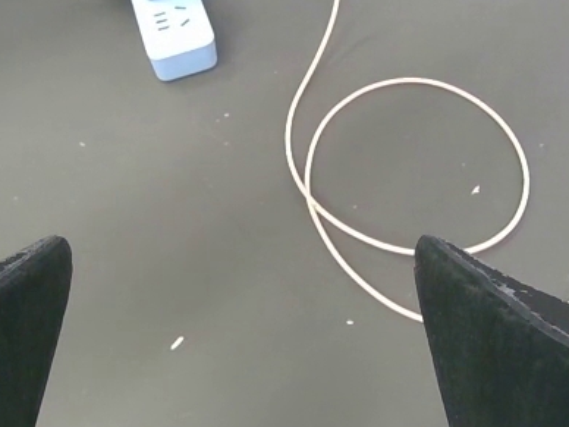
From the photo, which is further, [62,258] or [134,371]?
[134,371]

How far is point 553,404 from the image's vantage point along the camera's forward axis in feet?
0.285

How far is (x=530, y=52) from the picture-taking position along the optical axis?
37.3 cm

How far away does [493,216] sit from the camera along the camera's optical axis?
32.5cm

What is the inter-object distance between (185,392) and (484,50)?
0.278 meters

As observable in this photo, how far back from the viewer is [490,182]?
33.4 centimetres

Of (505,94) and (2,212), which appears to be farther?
(505,94)

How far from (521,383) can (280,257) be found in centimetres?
22.5

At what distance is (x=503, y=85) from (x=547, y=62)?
3.6 centimetres

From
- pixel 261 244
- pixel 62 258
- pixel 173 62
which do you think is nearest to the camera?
pixel 62 258

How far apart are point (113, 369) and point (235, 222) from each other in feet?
0.331

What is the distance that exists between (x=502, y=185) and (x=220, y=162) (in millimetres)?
164

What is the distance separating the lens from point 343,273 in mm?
314

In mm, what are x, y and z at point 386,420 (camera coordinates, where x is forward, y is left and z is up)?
(283, -48, -98)

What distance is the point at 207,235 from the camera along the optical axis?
0.325 metres

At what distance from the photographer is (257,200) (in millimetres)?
334

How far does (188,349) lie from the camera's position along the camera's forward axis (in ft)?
0.982

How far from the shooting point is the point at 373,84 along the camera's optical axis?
1.195ft

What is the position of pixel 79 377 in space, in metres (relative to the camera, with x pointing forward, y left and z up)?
(0.295, 0.105, -0.084)

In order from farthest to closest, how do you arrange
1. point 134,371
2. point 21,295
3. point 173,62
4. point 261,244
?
point 173,62 → point 261,244 → point 134,371 → point 21,295

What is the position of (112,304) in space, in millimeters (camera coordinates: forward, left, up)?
(310, 93, -49)

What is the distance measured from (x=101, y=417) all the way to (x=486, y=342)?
231 millimetres

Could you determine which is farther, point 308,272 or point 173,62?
point 173,62
